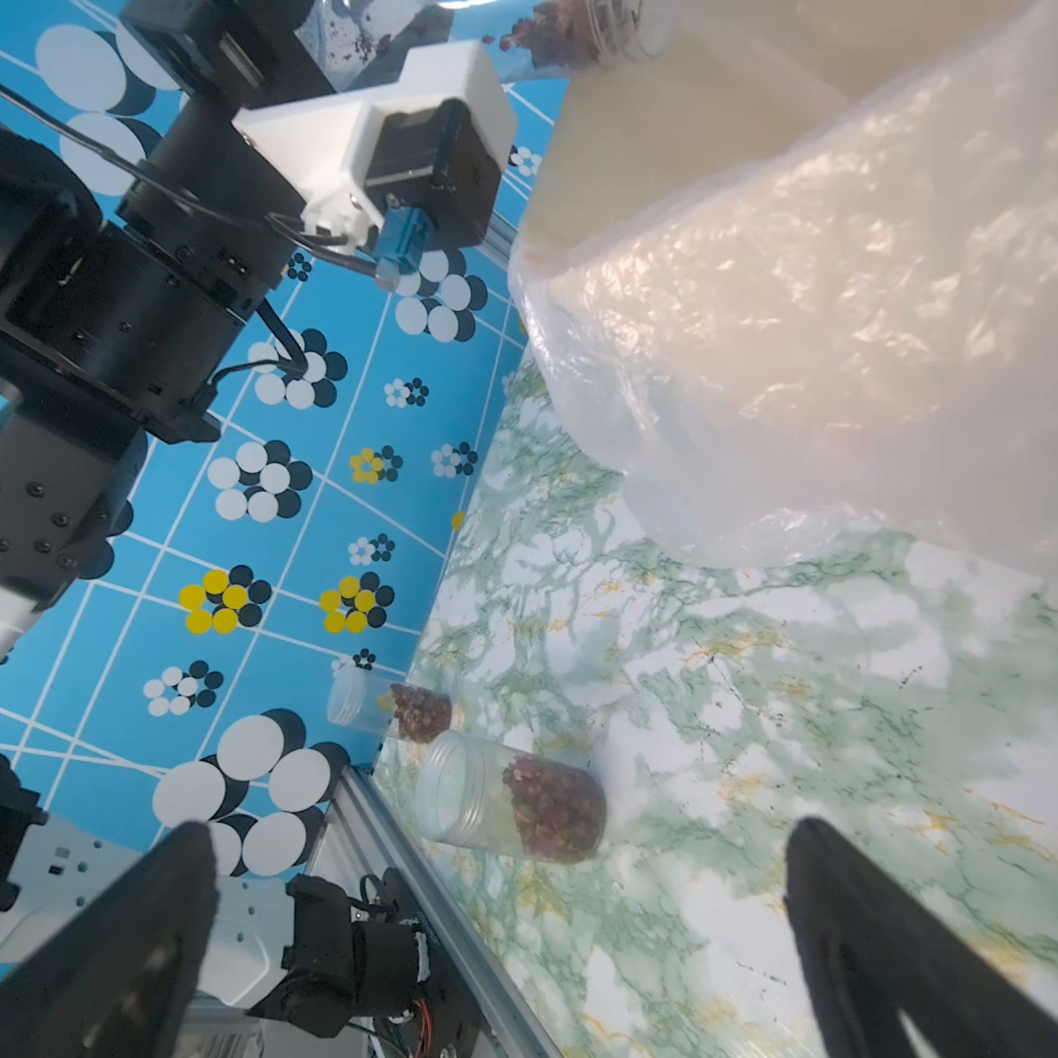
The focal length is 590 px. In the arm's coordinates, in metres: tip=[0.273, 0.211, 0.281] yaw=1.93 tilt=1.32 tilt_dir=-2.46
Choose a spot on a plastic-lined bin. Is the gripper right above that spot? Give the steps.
Plastic-lined bin: pixel (890, 319)
Where the gripper would land: (1041, 976)
Offset right in the picture ≈ 0.081 m (as if seen from straight overhead; perspective puts the point's pixel left of the landing spot)
Offset up in the picture ≈ 0.072 m
Picture right, in the arm's axes = (cos(yaw), sin(yaw)) = (cos(1.93), sin(1.93)) = (-0.352, 0.936)
Picture up, in the arm's axes = (-sin(yaw), cos(yaw)) = (-0.936, -0.352)
Move = offset right × picture right + offset up × picture up = 0.081 × (-0.352, 0.936) + 0.072 × (-0.936, -0.352) = (-0.096, 0.050) m
New position = tip + move = (0.273, 0.211) + (-0.096, 0.050) = (0.177, 0.261) m
Length of the move = √((-0.096)² + 0.050²) = 0.108 m
Lined up (within 0.02 m)? 0.108 ≥ 0.02, so no
